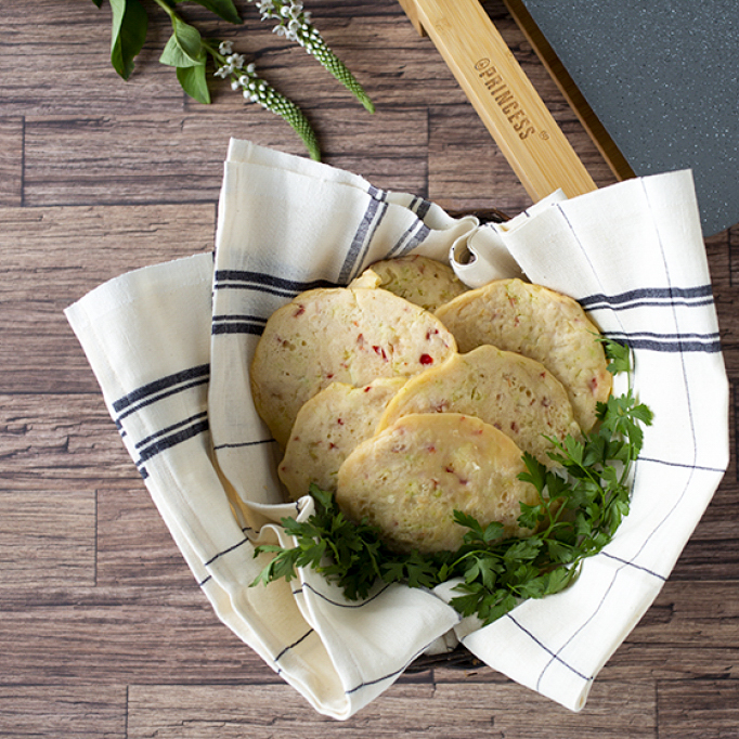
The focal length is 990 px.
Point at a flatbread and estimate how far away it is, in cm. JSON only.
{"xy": [339, 348], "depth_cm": 60.6}
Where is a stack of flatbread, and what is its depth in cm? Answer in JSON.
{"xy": [426, 396], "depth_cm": 58.0}
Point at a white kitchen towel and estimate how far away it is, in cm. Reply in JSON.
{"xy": [234, 461], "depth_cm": 60.3}
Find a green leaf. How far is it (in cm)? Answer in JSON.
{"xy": [183, 47], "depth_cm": 72.0}
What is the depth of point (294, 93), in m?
0.748
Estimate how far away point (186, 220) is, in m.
0.751
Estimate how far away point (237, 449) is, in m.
0.607
